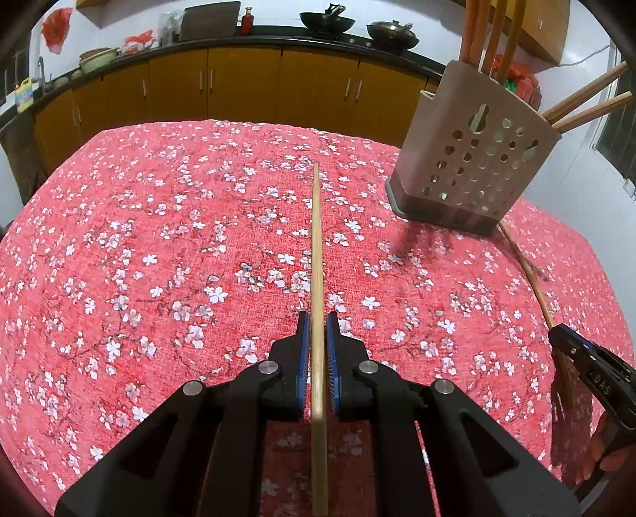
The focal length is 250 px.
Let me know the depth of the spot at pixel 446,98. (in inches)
Maybe 4.9 in.
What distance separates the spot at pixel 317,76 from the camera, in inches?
Depth: 38.5 in.
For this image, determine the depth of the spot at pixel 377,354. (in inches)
I'd estimate 5.0 in.
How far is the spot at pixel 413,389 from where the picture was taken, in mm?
Around 69 mm.
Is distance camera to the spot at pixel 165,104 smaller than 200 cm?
yes
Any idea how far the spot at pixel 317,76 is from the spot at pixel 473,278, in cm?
122.5 cm
